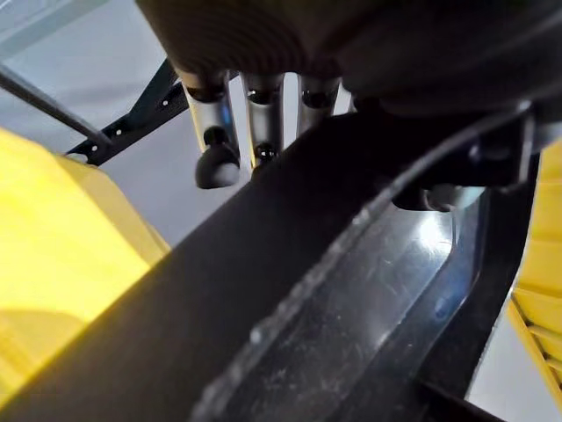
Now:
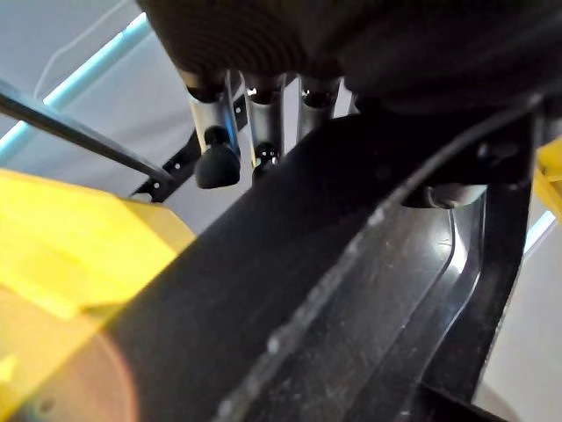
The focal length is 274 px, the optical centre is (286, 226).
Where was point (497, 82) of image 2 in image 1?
on the gripper
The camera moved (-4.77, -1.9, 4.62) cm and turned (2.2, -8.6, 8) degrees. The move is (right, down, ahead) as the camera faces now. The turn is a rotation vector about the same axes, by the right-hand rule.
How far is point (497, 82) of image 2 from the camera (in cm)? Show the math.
Same point in image 1: it moves with the camera, so can't triangulate
Depth ≈ 4.3 cm
